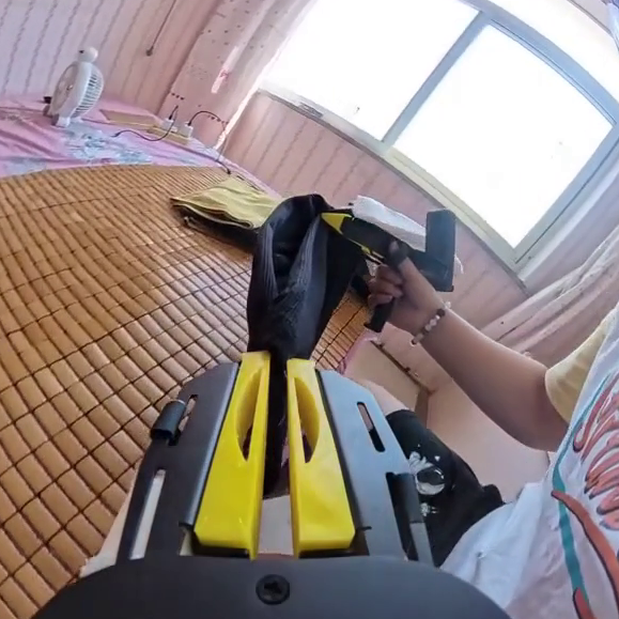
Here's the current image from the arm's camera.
the surface at 396,313 depth from viewpoint: 0.40 metres
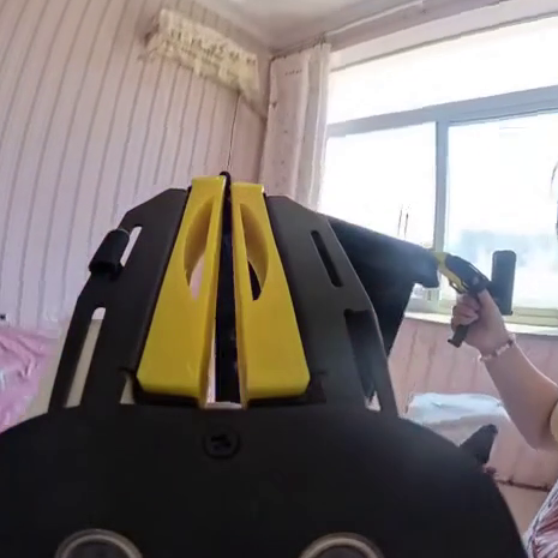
the surface at 516,317 depth from viewpoint: 1.70 metres
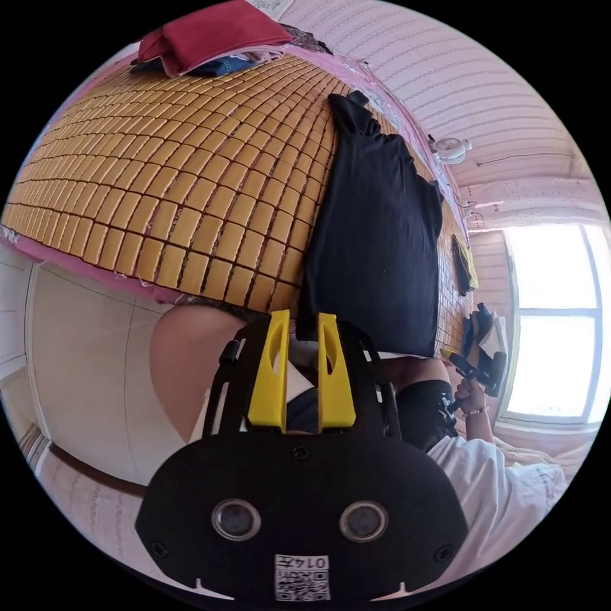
the surface at 319,275 depth from viewpoint: 0.21 metres
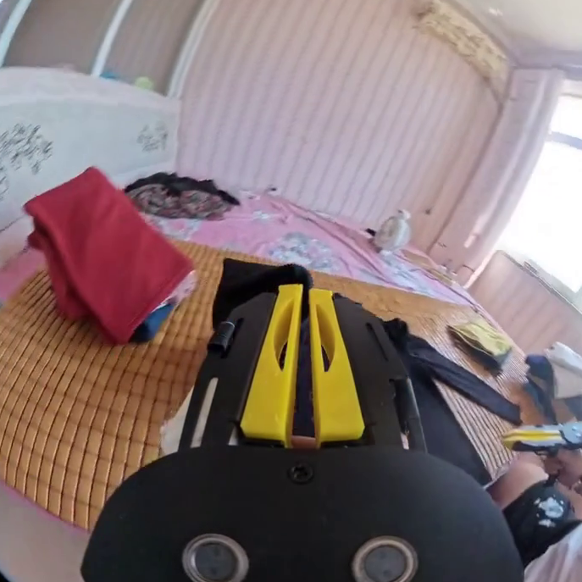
the surface at 366,124 depth from viewpoint: 1.41 metres
